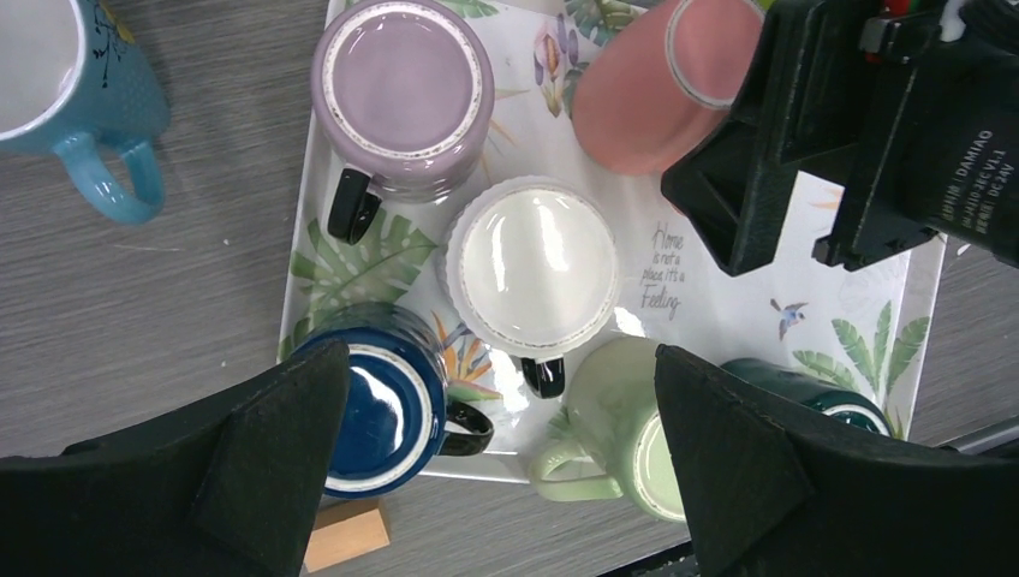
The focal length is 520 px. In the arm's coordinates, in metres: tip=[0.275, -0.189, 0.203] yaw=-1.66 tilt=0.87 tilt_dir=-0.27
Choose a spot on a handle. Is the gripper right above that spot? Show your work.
Handle: at (355, 204)
Going straight down, the gripper lands at: (463, 327)
Gap right in the picture ≈ -0.049 m
Gap up in the picture ≈ 0.058 m
Picture right, in the arm's axes = (cos(yaw), sin(yaw)) = (cos(-1.66), sin(-1.66)) = (-0.089, -0.996)
Picture up, in the arm's axes = (-sin(yaw), cos(yaw)) = (0.996, -0.089)
Move = gap right × picture right + gap up × picture up = -0.049 × (-0.089, -0.996) + 0.058 × (0.996, -0.089) = (0.062, 0.044) m
Goal = tip + move = (0.275, -0.189) + (0.062, 0.044) = (0.337, -0.145) m
Length of the move = √(0.062² + 0.044²) = 0.076 m
Lined up (within 0.02 m)? 0.076 ≥ 0.02, so no
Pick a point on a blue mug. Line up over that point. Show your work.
Blue mug: at (398, 414)
Going straight down, the gripper lands at: (463, 327)
Gap right in the picture ≈ -0.029 m
Gap up in the picture ≈ -0.041 m
Picture right, in the arm's axes = (cos(yaw), sin(yaw)) = (cos(-1.66), sin(-1.66)) = (-0.089, -0.996)
Picture up, in the arm's axes = (-sin(yaw), cos(yaw)) = (0.996, -0.089)
Move = gap right × picture right + gap up × picture up = -0.029 × (-0.089, -0.996) + (-0.041) × (0.996, -0.089) = (-0.038, 0.033) m
Goal = tip + move = (0.275, -0.189) + (-0.038, 0.033) = (0.237, -0.156) m
Length of the move = √((-0.038)² + 0.033²) = 0.050 m
Lined up before the move (within 0.02 m)? 0.050 ≥ 0.02, so no
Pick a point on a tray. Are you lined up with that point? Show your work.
Tray: at (811, 317)
Going straight down, the gripper lands at: (463, 327)
Gap right in the picture ≈ 0.265 m
Gap up in the picture ≈ -0.006 m
Picture right, in the arm's axes = (cos(yaw), sin(yaw)) = (cos(-1.66), sin(-1.66)) = (-0.089, -0.996)
Picture up, in the arm's axes = (-sin(yaw), cos(yaw)) = (0.996, -0.089)
Move = gap right × picture right + gap up × picture up = 0.265 × (-0.089, -0.996) + (-0.006) × (0.996, -0.089) = (-0.030, -0.263) m
Goal = tip + move = (0.275, -0.189) + (-0.030, -0.263) = (0.245, -0.452) m
Length of the move = √((-0.030)² + (-0.263)²) = 0.265 m
Lined up (within 0.02 m)? 0.265 ≥ 0.02, so no
